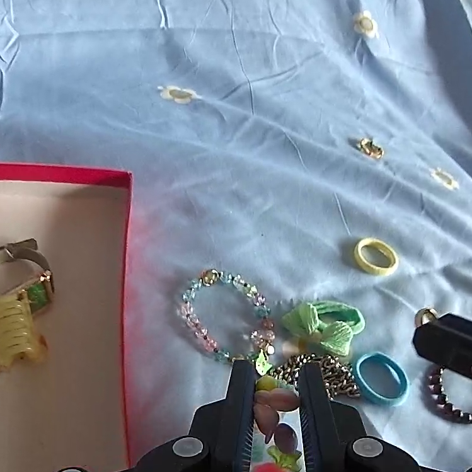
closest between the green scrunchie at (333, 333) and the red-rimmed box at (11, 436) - The red-rimmed box
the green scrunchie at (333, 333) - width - 4.0 cm
